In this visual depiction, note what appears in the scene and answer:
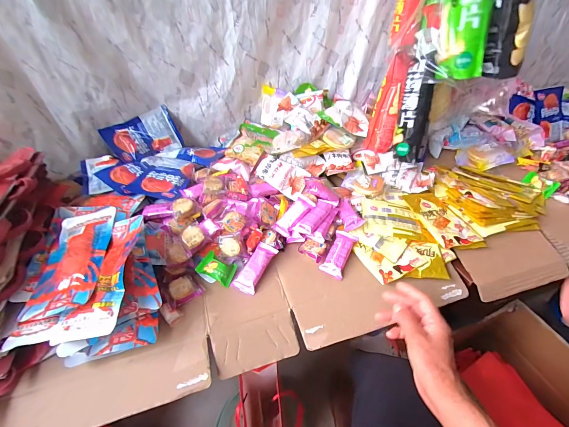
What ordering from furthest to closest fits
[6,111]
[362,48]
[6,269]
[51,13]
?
[362,48] → [6,111] → [51,13] → [6,269]

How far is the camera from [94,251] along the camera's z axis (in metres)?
0.45

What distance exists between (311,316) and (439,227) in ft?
1.09

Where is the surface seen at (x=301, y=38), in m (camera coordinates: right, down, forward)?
(0.044, -0.453, 0.709)

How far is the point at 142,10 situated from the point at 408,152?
630 millimetres

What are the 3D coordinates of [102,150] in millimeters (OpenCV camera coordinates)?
(-464, -159, 694)

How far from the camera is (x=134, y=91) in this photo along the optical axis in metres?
0.67

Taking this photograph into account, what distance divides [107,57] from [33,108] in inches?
8.82

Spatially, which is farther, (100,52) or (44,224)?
(100,52)

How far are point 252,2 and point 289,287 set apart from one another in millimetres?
624

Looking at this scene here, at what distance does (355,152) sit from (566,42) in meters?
0.88

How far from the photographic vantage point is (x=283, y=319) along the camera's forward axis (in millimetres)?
469

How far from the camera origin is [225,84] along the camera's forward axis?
707 mm

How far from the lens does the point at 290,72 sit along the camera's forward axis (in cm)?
75.5

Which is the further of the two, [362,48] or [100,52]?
[362,48]

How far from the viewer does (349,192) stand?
657mm

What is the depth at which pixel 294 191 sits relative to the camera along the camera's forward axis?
2.078ft

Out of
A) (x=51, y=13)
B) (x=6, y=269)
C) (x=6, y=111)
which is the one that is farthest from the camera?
(x=6, y=111)

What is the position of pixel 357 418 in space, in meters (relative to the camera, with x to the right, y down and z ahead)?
(0.105, 0.293, 0.390)

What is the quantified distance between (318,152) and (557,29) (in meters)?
0.91

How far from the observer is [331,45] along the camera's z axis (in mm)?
739

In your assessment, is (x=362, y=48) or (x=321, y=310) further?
(x=362, y=48)

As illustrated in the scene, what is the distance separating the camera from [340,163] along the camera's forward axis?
66.2 cm
